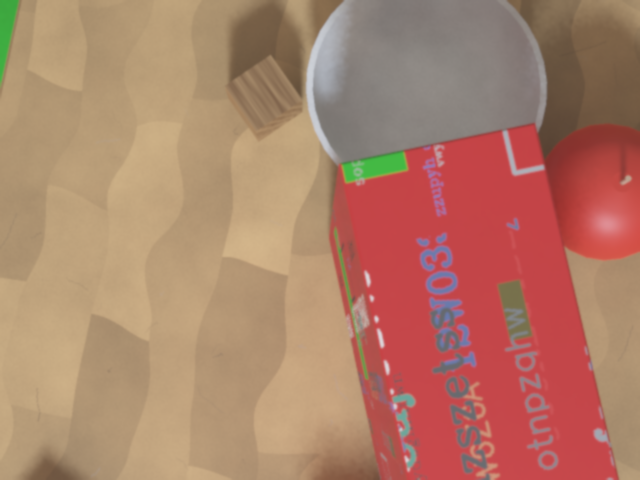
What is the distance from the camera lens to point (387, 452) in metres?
0.447

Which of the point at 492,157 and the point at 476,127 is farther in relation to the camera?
the point at 476,127

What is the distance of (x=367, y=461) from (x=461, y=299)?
0.743 feet

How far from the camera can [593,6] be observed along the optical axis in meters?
0.599

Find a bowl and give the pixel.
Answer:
(421, 74)

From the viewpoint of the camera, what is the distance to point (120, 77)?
1.945ft

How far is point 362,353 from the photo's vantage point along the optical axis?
0.482 meters

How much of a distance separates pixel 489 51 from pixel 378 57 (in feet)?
0.182

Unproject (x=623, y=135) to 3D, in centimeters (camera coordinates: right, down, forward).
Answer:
(13.9, -4.8, 53.9)

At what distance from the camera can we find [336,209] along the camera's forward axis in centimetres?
44.7

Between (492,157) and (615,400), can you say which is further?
(615,400)

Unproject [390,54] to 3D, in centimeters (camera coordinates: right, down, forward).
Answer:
(3.6, -9.3, 59.1)

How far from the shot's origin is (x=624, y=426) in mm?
576

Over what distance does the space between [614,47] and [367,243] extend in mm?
283

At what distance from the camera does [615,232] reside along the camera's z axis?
0.533 m

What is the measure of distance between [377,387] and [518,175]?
3.87 inches

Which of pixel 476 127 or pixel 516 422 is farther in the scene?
pixel 476 127

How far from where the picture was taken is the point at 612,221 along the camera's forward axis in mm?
531
